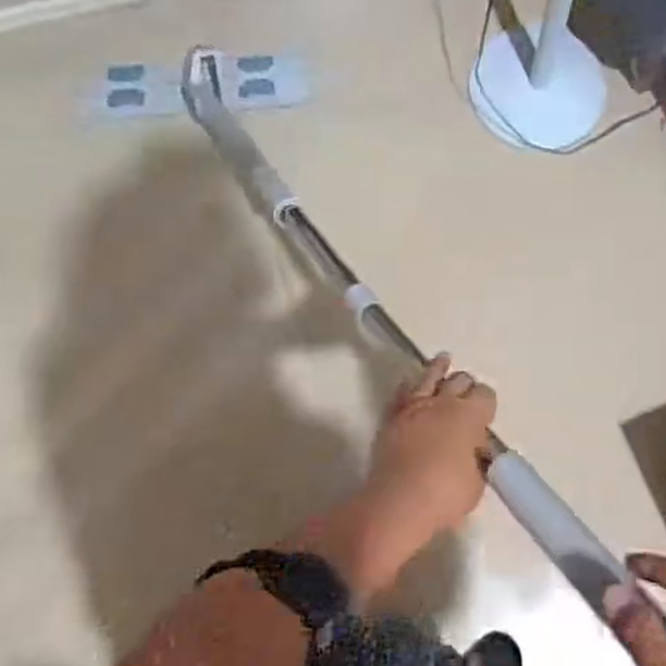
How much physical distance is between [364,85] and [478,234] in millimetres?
404

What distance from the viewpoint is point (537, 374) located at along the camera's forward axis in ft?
5.794

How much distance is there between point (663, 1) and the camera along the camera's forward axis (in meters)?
1.257

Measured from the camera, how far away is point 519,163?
1.623 metres

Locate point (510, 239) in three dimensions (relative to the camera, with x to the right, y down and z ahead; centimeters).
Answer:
(38.8, -20.4, 170.3)

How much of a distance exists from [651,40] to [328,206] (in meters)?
0.766

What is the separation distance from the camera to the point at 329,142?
171.1 centimetres

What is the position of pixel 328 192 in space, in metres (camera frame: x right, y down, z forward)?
(-0.007, -0.312, 1.755)

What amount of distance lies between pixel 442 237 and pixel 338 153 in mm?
290

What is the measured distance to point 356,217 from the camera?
1.760m

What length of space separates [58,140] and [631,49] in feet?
3.490

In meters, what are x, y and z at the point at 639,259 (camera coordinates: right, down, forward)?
(0.624, -0.149, 1.560)

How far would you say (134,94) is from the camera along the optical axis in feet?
4.942

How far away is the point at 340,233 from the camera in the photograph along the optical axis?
177.9cm

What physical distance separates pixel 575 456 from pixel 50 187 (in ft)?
3.900

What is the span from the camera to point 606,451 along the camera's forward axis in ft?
5.584

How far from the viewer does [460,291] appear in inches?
70.78
